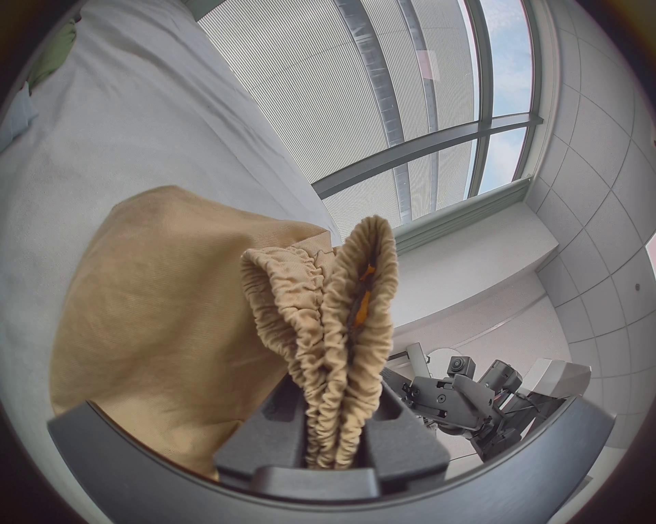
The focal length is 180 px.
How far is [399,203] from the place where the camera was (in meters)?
1.539

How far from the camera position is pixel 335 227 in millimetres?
1440

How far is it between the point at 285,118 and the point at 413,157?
3.094 ft

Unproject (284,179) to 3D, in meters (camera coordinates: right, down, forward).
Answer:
(-0.168, -0.318, 0.630)

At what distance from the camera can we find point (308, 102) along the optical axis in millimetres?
821

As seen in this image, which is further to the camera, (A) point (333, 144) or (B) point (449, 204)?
(B) point (449, 204)

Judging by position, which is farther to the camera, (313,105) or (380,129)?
(380,129)

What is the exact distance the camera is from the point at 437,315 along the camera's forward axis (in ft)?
5.919

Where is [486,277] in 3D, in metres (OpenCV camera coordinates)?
(1.727, 0.170, 1.537)

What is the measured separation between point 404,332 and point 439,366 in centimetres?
67.7

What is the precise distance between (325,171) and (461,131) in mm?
1202

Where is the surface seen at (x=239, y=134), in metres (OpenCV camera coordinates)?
(-0.240, -0.344, 0.382)

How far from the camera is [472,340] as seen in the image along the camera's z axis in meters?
1.862

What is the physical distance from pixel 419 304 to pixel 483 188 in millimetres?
1628

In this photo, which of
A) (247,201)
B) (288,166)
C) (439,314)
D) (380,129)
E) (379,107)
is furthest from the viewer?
(439,314)

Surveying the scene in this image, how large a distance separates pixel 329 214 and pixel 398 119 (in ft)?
2.946

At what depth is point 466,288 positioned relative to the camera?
62.70 inches

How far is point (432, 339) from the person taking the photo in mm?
2085

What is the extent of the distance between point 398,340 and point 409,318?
58.1cm

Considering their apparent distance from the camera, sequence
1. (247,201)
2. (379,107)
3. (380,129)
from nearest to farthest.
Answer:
(247,201)
(379,107)
(380,129)

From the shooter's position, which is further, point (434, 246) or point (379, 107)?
point (434, 246)

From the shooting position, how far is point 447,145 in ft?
3.508

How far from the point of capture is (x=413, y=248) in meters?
1.934
